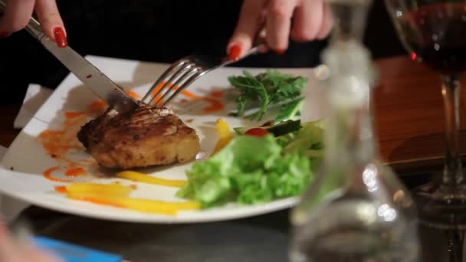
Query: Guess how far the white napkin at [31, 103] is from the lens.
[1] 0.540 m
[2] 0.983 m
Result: [2]
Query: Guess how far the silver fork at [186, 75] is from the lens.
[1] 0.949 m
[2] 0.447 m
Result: [1]
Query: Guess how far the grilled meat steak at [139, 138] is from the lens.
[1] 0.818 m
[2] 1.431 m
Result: [1]
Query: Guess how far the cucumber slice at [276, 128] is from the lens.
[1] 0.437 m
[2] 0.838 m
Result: [2]
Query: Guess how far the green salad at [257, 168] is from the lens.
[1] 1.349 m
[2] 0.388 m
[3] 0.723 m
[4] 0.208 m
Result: [3]
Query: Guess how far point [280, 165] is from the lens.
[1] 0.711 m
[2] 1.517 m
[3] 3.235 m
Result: [1]
